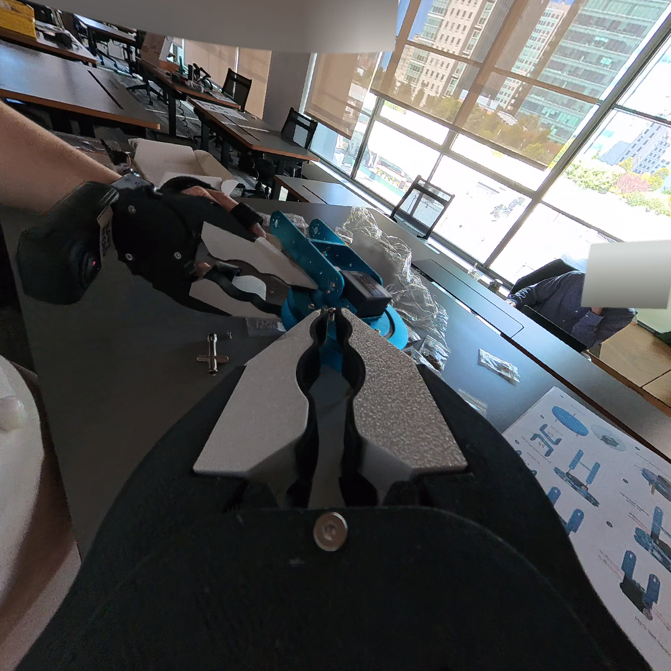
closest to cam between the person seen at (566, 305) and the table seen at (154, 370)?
the table

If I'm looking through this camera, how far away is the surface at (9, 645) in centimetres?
roughly 12.8 centimetres

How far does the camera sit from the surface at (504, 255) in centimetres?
roughly 323.0 centimetres

